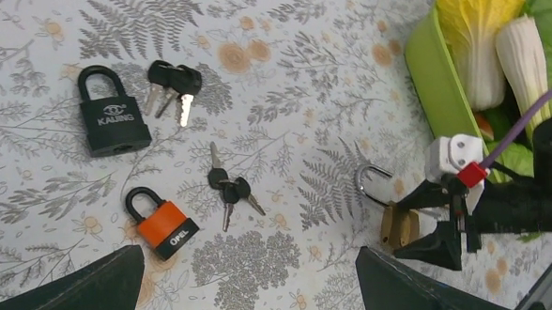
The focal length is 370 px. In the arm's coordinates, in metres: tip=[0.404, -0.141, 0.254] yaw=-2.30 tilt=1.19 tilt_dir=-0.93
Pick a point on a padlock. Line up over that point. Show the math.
Padlock: pixel (115, 127)
Spot straight below the gripper: (140, 285)
Offset right in the image ≈ -0.041 m
Offset up in the image ≈ 0.139 m
Image right, in the arm's axes = (cos(yaw), sin(yaw)) = (cos(-2.30), sin(-2.30)) = (-0.666, -0.746)
Image up, in the arm's axes = (-sin(yaw), cos(yaw)) = (0.746, -0.666)
Move = offset right × image right + offset up × image up = -0.041 × (-0.666, -0.746) + 0.139 × (0.746, -0.666) = (0.131, -0.062) m
Target = tip + move = (0.404, -0.141) + (0.131, -0.062) = (0.535, -0.203) m
Distance to move = √(0.131² + (-0.062)²) = 0.145 m
Lined up before the move (within 0.02 m)? 0.145 ≥ 0.02, so no
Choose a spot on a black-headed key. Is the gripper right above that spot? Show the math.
Black-headed key: pixel (243, 188)
Spot straight below the gripper: (140, 285)
Offset right in the image ≈ 0.097 m
Offset up in the image ≈ 0.107 m
Image right, in the arm's axes = (cos(yaw), sin(yaw)) = (cos(-2.30), sin(-2.30)) = (-0.666, -0.746)
Image up, in the arm's axes = (-sin(yaw), cos(yaw)) = (0.746, -0.666)
Move = offset right × image right + offset up × image up = 0.097 × (-0.666, -0.746) + 0.107 × (0.746, -0.666) = (0.015, -0.144) m
Target = tip + move = (0.404, -0.141) + (0.015, -0.144) = (0.419, -0.285) m
Distance to move = √(0.015² + (-0.144)²) = 0.145 m
Lined up (within 0.02 m)? 0.145 ≥ 0.02, so no
